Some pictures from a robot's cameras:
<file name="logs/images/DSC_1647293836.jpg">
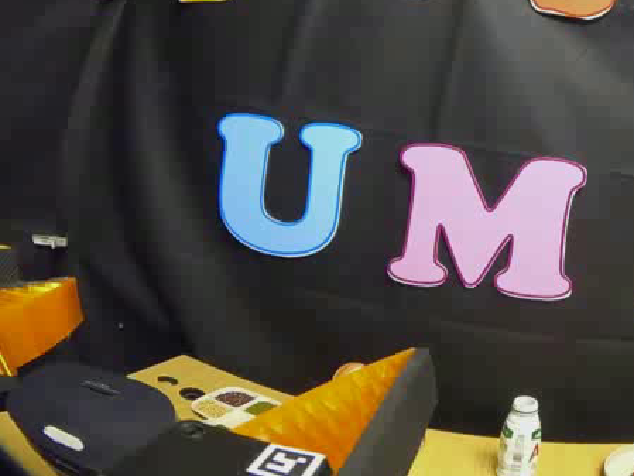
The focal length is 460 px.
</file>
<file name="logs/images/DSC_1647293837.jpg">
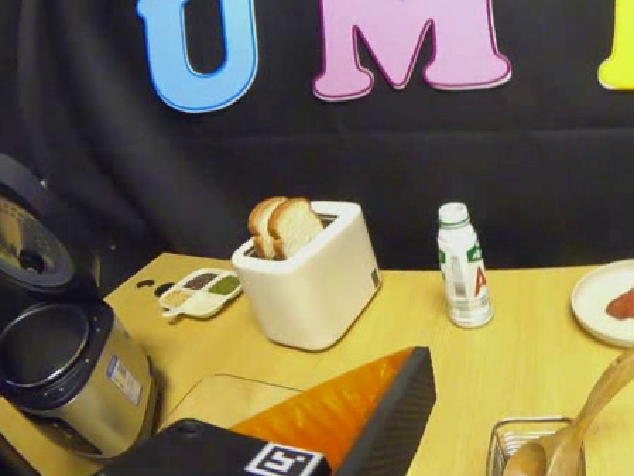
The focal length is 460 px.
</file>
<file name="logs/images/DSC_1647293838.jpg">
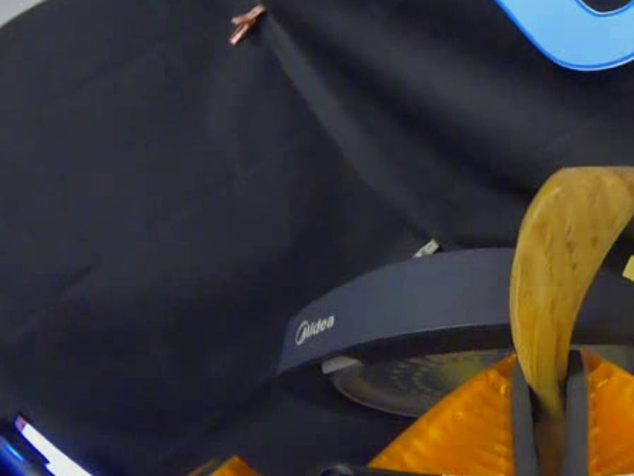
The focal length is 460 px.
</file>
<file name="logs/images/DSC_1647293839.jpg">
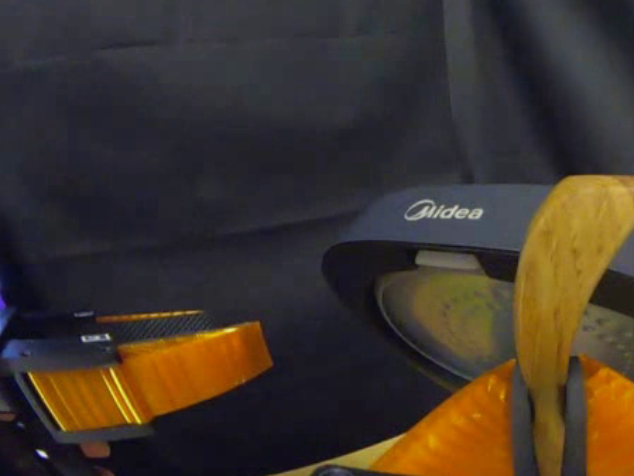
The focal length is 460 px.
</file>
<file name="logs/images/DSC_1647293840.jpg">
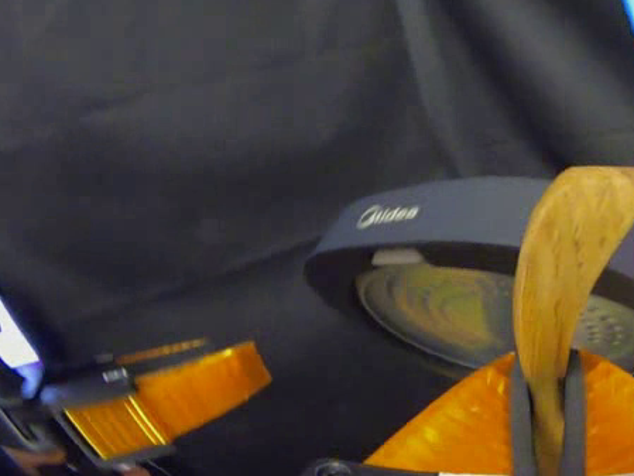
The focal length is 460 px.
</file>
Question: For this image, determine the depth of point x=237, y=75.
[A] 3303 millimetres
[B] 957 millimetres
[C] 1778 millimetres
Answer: [B]

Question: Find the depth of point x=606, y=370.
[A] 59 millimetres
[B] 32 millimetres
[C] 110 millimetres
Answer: [C]

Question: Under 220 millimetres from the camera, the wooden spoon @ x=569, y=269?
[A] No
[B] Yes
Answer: [B]

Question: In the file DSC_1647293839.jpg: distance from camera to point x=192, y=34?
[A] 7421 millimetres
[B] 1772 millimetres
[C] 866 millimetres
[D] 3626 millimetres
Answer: [C]

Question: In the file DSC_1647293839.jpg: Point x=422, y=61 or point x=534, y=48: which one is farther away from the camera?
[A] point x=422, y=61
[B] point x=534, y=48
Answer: [A]

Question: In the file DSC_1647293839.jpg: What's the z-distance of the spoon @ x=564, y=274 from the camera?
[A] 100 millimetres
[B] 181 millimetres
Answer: [A]

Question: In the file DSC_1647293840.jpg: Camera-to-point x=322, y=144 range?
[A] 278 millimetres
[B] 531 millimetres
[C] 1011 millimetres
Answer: [C]

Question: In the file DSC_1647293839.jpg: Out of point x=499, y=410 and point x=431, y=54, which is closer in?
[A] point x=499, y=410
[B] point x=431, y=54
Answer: [A]

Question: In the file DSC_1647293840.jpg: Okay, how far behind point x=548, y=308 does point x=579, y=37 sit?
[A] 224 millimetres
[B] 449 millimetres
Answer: [B]

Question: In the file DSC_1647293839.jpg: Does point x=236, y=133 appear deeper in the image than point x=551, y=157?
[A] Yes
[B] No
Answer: [A]

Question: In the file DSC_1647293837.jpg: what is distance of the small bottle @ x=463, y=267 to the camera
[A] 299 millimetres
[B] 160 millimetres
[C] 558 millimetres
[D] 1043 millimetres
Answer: [C]

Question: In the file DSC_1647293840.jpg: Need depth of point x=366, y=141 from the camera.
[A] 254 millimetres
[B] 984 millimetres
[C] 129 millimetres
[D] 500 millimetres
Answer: [B]

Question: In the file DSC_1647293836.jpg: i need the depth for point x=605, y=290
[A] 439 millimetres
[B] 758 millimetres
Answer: [B]

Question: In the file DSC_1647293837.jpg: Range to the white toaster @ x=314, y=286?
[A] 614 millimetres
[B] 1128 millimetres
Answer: [A]

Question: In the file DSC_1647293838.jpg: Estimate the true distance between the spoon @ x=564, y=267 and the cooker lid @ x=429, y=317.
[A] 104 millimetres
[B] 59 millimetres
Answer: [B]

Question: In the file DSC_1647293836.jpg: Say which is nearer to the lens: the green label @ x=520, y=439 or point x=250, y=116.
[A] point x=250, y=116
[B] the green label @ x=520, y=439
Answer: [B]

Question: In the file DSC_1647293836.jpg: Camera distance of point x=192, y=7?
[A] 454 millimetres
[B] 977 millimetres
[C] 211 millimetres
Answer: [B]

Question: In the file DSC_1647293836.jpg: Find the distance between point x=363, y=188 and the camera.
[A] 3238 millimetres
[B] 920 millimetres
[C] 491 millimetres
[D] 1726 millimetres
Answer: [B]

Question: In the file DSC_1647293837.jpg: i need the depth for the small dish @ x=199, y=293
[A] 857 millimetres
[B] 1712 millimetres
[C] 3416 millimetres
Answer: [A]

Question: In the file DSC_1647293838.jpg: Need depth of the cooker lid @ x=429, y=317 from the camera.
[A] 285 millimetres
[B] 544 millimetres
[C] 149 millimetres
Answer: [C]

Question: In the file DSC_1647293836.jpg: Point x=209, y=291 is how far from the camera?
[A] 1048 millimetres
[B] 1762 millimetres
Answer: [A]

